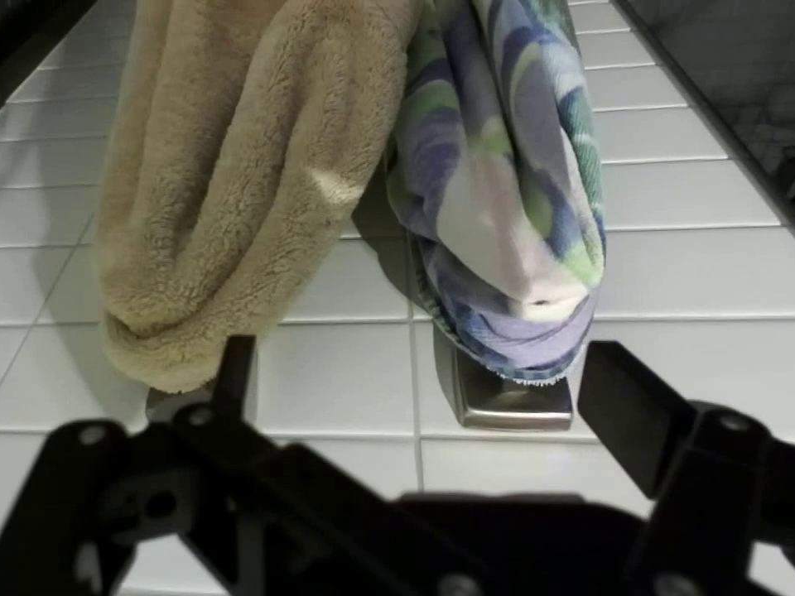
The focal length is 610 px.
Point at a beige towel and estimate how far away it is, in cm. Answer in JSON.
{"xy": [263, 79], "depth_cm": 28.2}
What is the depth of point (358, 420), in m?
0.300
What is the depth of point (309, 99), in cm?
28.4
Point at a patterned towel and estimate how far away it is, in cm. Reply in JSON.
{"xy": [495, 168], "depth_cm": 27.2}
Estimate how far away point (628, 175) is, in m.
0.415
